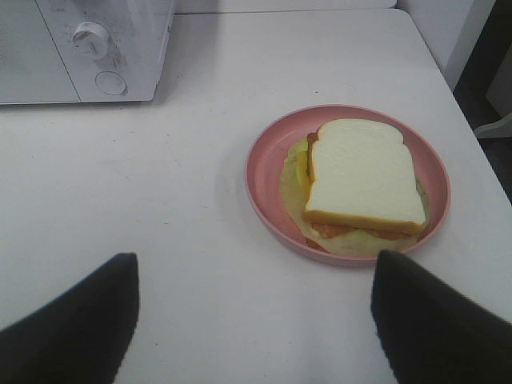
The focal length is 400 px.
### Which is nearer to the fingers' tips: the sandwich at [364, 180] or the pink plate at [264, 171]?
the sandwich

